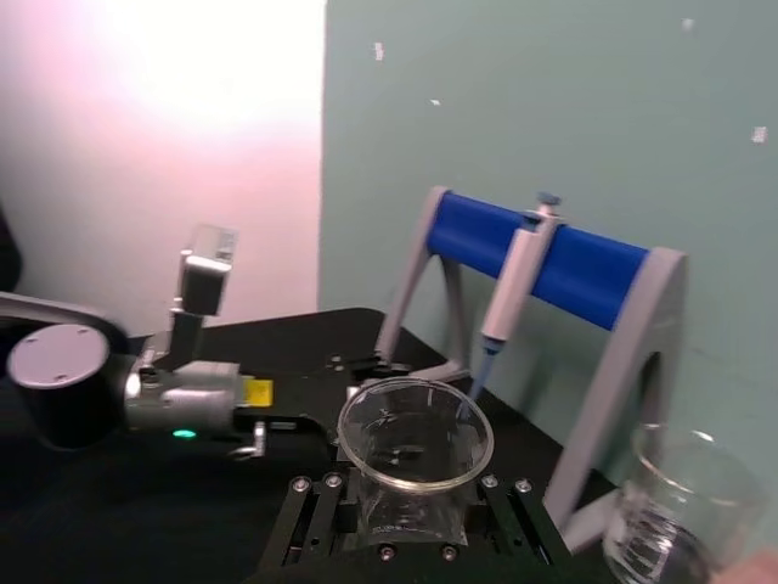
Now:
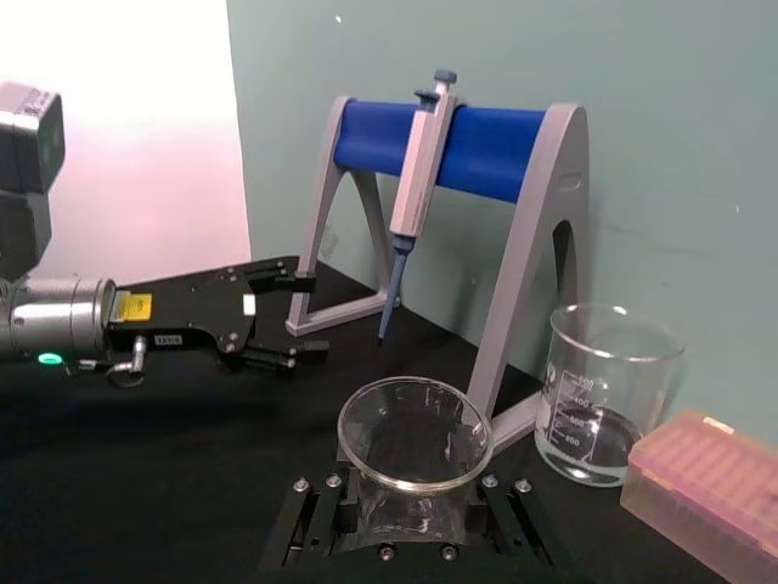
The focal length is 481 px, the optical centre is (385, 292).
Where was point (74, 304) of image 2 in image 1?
[212, 391]
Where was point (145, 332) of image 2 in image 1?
[265, 418]
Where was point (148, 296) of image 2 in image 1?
[269, 382]
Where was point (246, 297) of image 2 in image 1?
[350, 389]
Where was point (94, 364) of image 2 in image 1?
[213, 433]
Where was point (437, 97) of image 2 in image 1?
[540, 219]
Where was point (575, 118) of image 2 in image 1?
[679, 266]
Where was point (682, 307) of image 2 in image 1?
[767, 441]
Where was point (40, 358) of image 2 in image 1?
[176, 433]
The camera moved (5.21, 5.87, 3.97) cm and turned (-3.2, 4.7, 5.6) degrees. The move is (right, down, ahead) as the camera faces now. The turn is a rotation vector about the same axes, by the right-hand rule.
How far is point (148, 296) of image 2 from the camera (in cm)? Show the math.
In image 1: (269, 382)
Lens distortion: small
Without the rotation = (269, 382) rotated by (3.2, -4.7, -5.6) degrees = (236, 369)
Shift in x = 236 - 148 = 88 px
Pixels from centre = 236 - 385 = -149 px
Depth = (focal length * move right - pixels from centre * move ahead) / shift = (481 * 5.21 - (-149) * 3.97) / 88 = (2506.01 - (-591.53)) / 88 = 3097.54 / 88 = 35.2 cm
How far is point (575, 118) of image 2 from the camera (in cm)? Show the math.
In image 1: (679, 266)
Lens distortion: small
Without the rotation = (679, 266) rotated by (3.2, -4.7, -5.6) degrees = (624, 215)
Shift in y = 215 - 118 = 97 px
Pixels from centre = 215 - 292 = -77 px
Depth = (focal length * move down - pixels from centre * move ahead) / shift = (481 * 5.87 - (-77) * 3.97) / 97 = (2823.47 - (-305.69)) / 97 = 3129.16 / 97 = 32.3 cm
